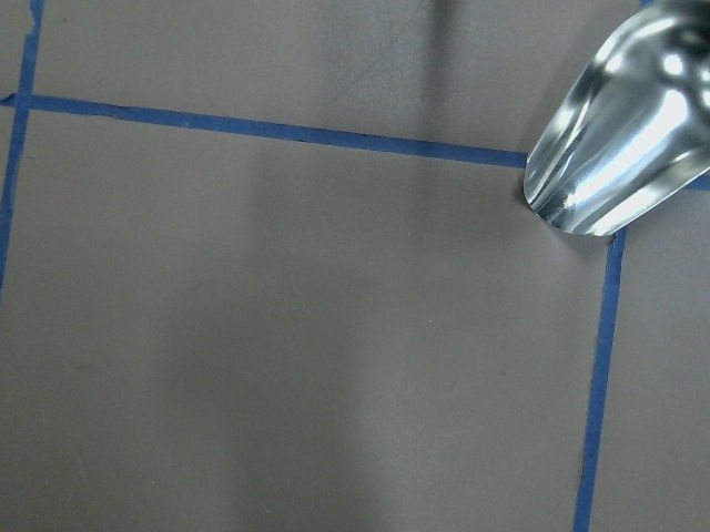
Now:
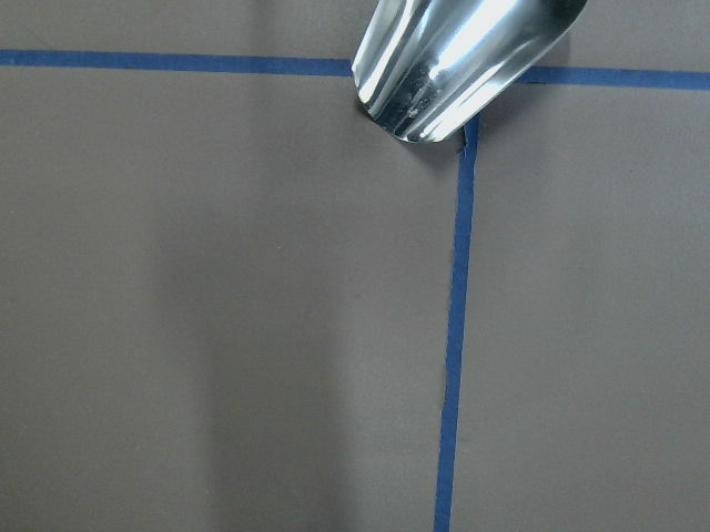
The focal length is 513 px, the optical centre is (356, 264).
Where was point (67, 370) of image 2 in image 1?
[203, 426]
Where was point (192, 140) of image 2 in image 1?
[355, 212]
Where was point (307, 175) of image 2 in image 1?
[463, 254]
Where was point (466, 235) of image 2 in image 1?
[611, 322]
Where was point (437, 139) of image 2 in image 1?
[597, 233]
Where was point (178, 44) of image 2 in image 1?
[350, 124]
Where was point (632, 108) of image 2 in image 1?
out of view
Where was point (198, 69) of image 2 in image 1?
[367, 147]
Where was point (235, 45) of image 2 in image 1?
[405, 130]
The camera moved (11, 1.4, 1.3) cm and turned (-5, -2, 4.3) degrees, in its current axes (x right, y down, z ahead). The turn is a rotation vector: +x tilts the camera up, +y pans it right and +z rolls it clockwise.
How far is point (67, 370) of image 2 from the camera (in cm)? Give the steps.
Same point in image 1: (203, 426)
Lens distortion: small
Without the rotation = (203, 426) rotated by (5, 2, -4.3) degrees = (236, 387)
Shift in x = 236 - 67 = 169 px
Pixels from centre = 236 - 356 = -120 px
Depth = (focal length * move right - pixels from centre * move ahead) / shift = (513 * 11 - (-120) * 1.3) / 169 = (5643 - (-156)) / 169 = 5799 / 169 = 34.3 cm
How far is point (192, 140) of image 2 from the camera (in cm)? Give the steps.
Same point in image 1: (355, 212)
Lens distortion: small
Without the rotation = (355, 212) rotated by (5, 2, -4.3) degrees = (367, 166)
Shift in x = 367 - 192 = 175 px
Pixels from centre = 367 - 356 = 11 px
Depth = (focal length * move right - pixels from centre * move ahead) / shift = (513 * 11 - 11 * 1.3) / 175 = (5643 - 14.3) / 175 = 5628.7 / 175 = 32.2 cm
